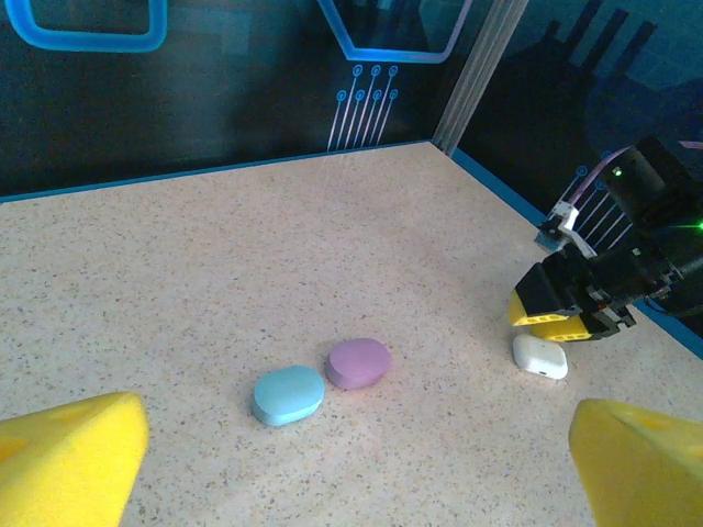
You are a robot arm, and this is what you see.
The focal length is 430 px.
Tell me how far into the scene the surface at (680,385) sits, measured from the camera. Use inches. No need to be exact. 20 inches or so.
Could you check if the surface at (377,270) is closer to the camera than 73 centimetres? Yep.
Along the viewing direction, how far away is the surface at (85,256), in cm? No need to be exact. I'd estimate 41 centimetres.
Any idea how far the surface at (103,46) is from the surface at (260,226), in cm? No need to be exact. Somewhere around 24 centimetres.
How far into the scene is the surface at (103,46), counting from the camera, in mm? Approximately 420 millimetres.
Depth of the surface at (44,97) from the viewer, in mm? Approximately 419 millimetres.
